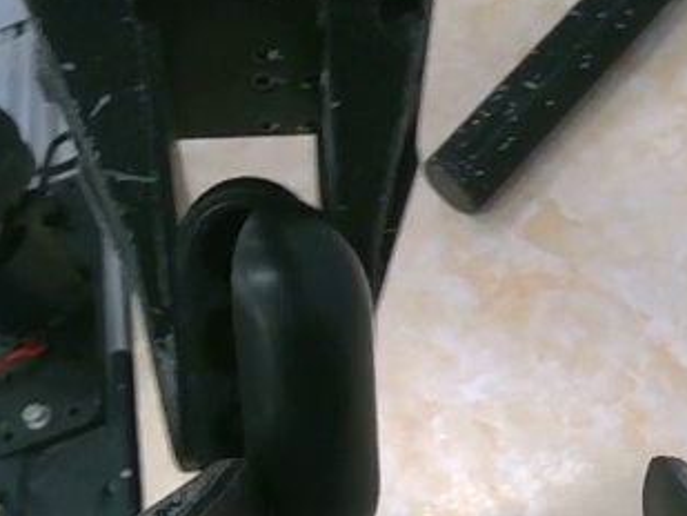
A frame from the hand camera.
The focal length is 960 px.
What depth does the camera see point column 214, row 497 at? Reply in plain English.
The range from the camera to point column 214, row 497 is 4.9 inches.
How far does the camera sit from point column 194, row 10? Reply in plain English.
Point column 194, row 10 is at a depth of 7.4 inches.
How far does the camera sit from point column 183, row 343? Reply in plain English.
Looking through the camera, point column 183, row 343 is about 6.5 inches away.
Work out how far point column 283, row 450 is from point column 221, row 205. Reply in plain English.
The actual distance between point column 283, row 450 and point column 221, row 205 is close to 1.6 inches.
What distance is point column 221, row 205 from the camera at? Reply in plain English.
The depth of point column 221, row 205 is 6.3 inches.
How far away does point column 267, row 283 sit from the point where this was shot? Reply in plain English.
The depth of point column 267, row 283 is 5.6 inches.
Give an estimate of the distance between point column 194, row 10 and point column 267, row 283. Reply in plain English.
The vector from point column 194, row 10 to point column 267, row 283 has a length of 2.7 inches.
